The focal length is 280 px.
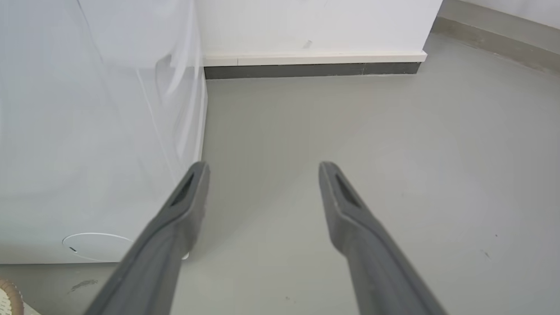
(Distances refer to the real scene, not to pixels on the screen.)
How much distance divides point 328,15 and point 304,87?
207 millimetres

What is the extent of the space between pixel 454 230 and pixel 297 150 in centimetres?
35.5

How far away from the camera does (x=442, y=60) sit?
99.5 centimetres

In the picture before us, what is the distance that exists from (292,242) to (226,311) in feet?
0.53

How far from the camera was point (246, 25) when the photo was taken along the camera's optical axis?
0.75m

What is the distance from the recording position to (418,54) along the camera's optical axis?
859mm

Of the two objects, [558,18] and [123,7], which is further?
[558,18]

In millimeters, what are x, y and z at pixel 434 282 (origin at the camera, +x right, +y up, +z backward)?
(260, -210, -483)

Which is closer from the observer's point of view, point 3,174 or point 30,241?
point 3,174

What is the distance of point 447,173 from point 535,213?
6.91 inches

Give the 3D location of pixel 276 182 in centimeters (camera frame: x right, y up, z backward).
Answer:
(-1.0, -5.3, -61.2)

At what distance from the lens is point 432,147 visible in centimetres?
70.5

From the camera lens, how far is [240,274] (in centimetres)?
47.4

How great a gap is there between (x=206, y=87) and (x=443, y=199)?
0.66 metres

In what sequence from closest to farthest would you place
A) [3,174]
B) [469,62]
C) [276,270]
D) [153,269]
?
1. [153,269]
2. [3,174]
3. [276,270]
4. [469,62]

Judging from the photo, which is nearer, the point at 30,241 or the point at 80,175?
the point at 80,175

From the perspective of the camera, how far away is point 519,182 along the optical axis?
0.64 meters

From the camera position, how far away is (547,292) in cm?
47.5

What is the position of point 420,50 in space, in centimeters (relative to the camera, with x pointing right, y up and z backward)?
(42.4, 32.6, -86.0)

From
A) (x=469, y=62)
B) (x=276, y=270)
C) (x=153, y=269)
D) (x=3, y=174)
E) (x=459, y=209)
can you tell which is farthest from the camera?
(x=469, y=62)

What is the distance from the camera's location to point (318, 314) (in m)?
0.44

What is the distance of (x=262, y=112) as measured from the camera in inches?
30.25

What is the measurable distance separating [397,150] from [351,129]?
12.3 cm
